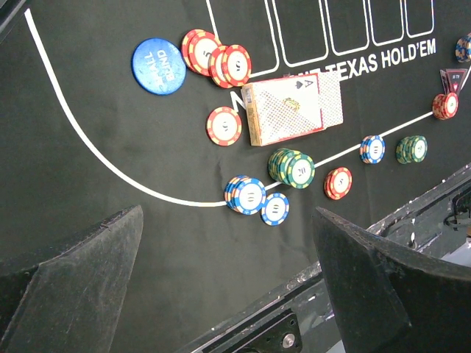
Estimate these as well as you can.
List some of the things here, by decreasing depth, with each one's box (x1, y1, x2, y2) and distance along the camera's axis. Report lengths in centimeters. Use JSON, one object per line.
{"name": "red poker chip", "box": [443, 93, 458, 118], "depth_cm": 46.8}
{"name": "blue poker chip", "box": [361, 135, 386, 164], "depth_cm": 40.5}
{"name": "blue poker chip", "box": [261, 193, 289, 226], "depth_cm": 34.5}
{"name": "blue poker chip", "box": [232, 178, 266, 215], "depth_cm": 31.3}
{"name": "red poker chip", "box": [206, 107, 242, 146], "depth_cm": 29.8}
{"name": "red poker chip", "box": [222, 45, 252, 87], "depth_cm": 28.9}
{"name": "red poker chip", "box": [209, 46, 233, 88], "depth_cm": 27.6}
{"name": "red poker chip", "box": [188, 31, 222, 76], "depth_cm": 27.0}
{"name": "red poker chip", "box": [181, 29, 204, 72], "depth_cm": 26.5}
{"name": "blue poker chip", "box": [132, 38, 186, 95], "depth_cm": 25.9}

